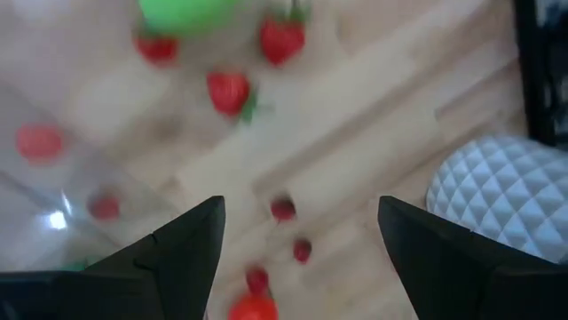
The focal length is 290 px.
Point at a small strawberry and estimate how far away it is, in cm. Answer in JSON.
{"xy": [227, 84], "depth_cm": 20.1}
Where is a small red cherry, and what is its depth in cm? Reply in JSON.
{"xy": [303, 244], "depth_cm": 29.5}
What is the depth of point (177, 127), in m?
0.225
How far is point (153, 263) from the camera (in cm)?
5.9
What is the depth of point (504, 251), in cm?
6.6
